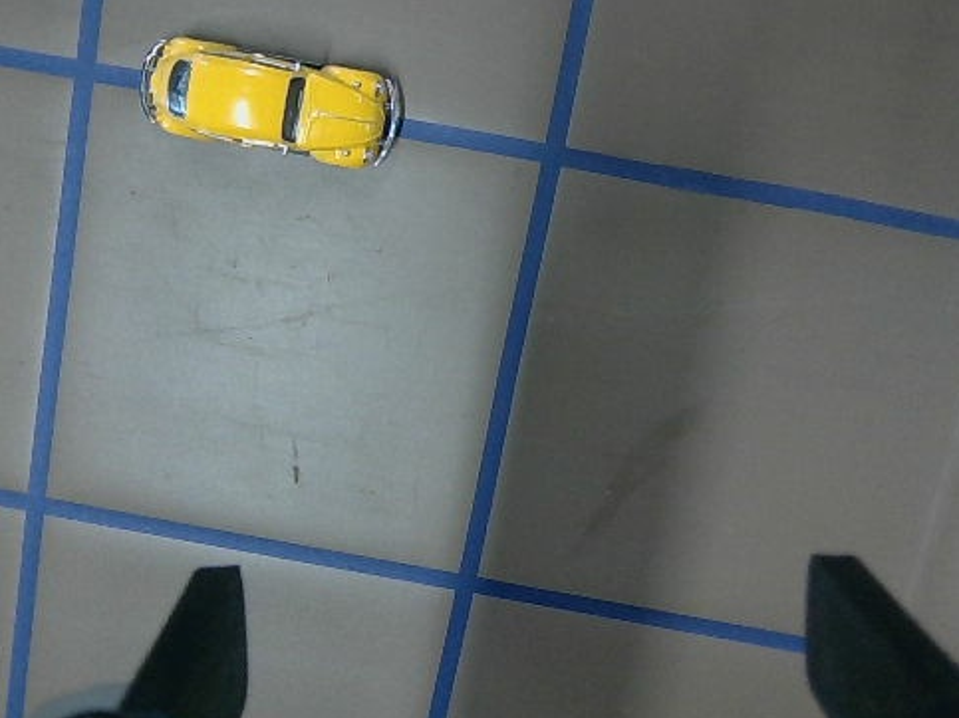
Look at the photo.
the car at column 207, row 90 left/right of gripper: left
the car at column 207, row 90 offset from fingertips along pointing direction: 27.7 cm
